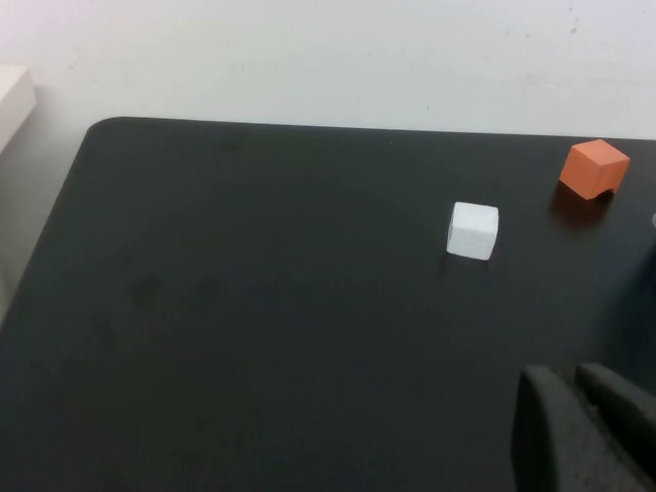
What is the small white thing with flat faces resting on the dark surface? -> It is a small white cube.
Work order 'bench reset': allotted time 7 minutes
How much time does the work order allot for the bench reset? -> The work order allots 7 minutes for the bench reset.
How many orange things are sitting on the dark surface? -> One
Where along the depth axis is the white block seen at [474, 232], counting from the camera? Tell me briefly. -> 46.3 centimetres from the camera.
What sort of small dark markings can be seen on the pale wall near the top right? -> Spots
